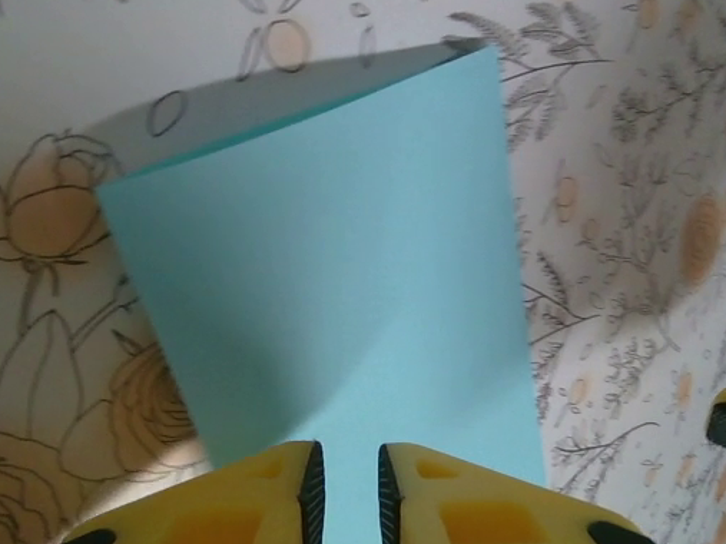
Operator: From the camera, how far is the spot at (235, 20) (mm)? Tell me briefly.
Robot: Somewhere near 92 millimetres.
Operator: Figure out whether the spot at (335, 279) or the spot at (556, 380) is nearer the camera. Tell me briefly.
Robot: The spot at (335, 279) is closer.
Operator: What depth does the camera see the spot at (513, 518) at (mm)? Tell me briefly.
Robot: Approximately 70 millimetres.
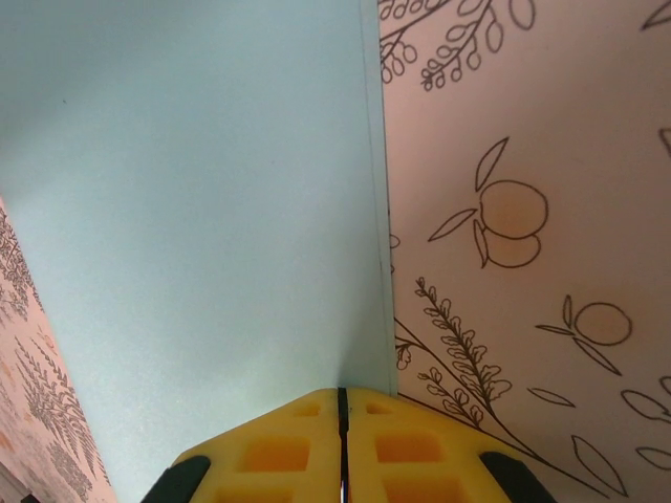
Operator: From the camera, how far is the spot at (480, 386) (mm)? Tell me briefly.
Robot: Somewhere near 72 millimetres.
Operator: Figure out whether the spot at (269, 462) or the spot at (3, 226) is nearer the camera. Tell me briefly.
Robot: The spot at (269, 462) is closer.
Operator: What depth does the camera see the spot at (42, 388) at (mm)? Tell me briefly.
Robot: Approximately 250 millimetres.
